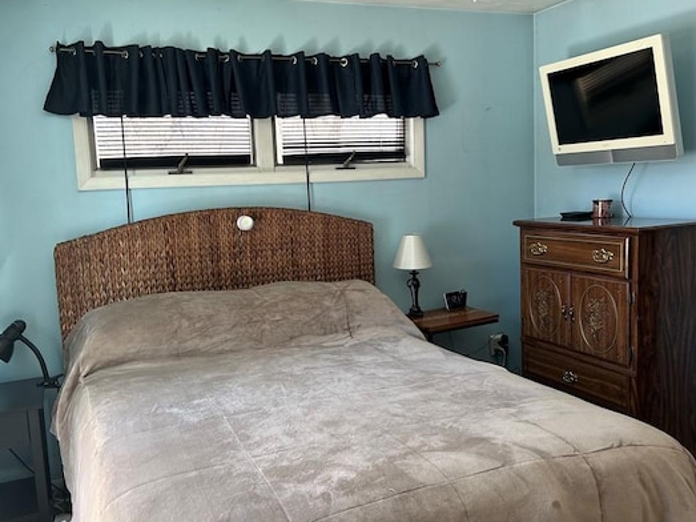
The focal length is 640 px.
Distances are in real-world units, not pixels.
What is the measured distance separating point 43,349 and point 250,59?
1.74 meters

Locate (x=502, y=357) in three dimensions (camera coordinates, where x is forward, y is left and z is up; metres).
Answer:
(4.04, -0.98, -0.61)

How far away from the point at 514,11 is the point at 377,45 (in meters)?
0.94

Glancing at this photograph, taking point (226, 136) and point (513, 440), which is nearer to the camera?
point (513, 440)

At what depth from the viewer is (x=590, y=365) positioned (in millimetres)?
3093

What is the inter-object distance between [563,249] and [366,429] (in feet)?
5.72

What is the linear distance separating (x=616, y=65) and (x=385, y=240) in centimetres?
149

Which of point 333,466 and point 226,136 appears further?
point 226,136

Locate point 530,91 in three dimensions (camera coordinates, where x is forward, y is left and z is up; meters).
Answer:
(4.04, -1.15, 1.07)

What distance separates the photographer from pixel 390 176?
3.67 metres

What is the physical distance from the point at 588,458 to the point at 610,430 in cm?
17

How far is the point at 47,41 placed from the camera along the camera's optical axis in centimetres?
294

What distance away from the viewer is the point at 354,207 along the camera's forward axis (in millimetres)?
3616

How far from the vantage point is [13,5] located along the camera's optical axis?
9.44ft

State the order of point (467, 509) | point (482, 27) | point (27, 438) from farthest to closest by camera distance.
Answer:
point (482, 27) > point (27, 438) > point (467, 509)

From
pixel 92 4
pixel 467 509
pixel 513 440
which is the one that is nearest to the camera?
pixel 467 509

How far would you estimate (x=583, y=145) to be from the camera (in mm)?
3363

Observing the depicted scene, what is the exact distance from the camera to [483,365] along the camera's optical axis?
2.52m

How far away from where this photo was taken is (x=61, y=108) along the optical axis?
2923mm

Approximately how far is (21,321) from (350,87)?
1992mm

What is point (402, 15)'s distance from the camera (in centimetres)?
363

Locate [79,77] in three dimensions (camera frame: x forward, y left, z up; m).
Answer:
(2.94, 1.23, 0.84)

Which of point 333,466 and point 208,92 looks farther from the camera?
point 208,92
